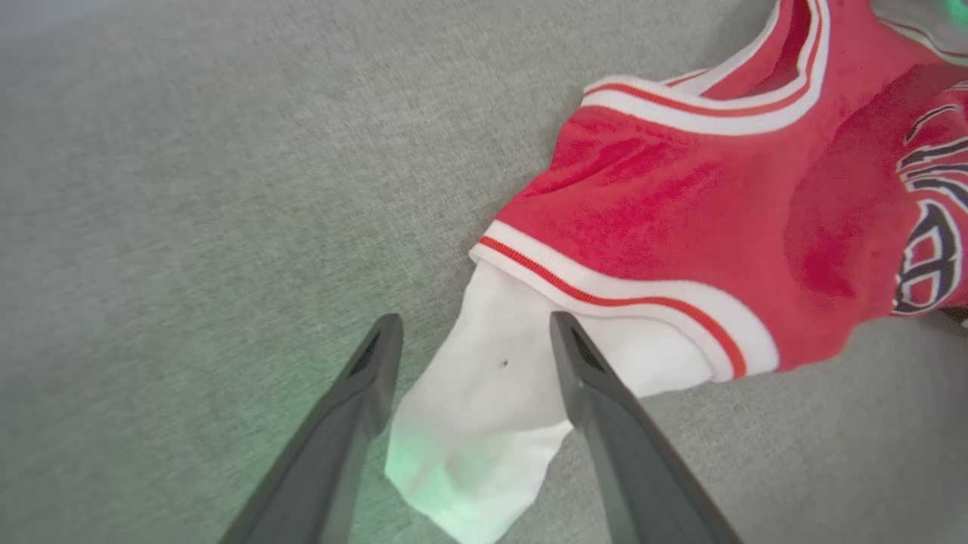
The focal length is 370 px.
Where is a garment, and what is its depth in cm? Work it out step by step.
Position in the image: (737, 221)
Edges: (587, 88), (734, 377)
Size in pixels = √((734 - 587)² + (377 - 88)²) = 324 px
Actual size ≈ 12.7 cm
Distance from the camera = focal length · actual size / size in pixels = 370 · 12.7 / 324 = 14.5 cm
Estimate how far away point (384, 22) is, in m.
0.175
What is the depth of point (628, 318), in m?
0.130
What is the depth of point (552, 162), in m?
0.158
